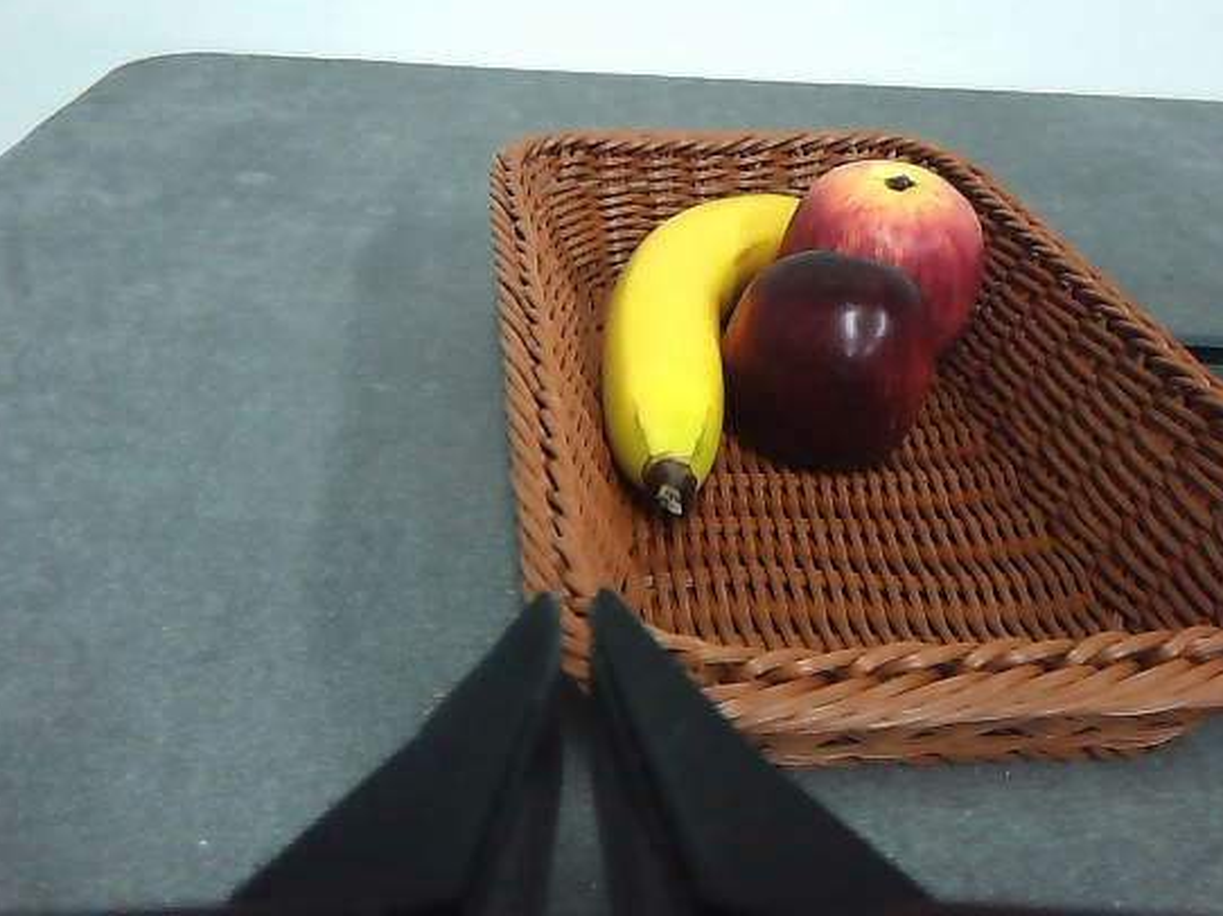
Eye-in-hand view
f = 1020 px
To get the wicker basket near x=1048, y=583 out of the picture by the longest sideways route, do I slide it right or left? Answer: Left.
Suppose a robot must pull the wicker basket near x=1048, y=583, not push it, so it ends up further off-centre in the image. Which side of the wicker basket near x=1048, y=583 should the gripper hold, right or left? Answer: Right.
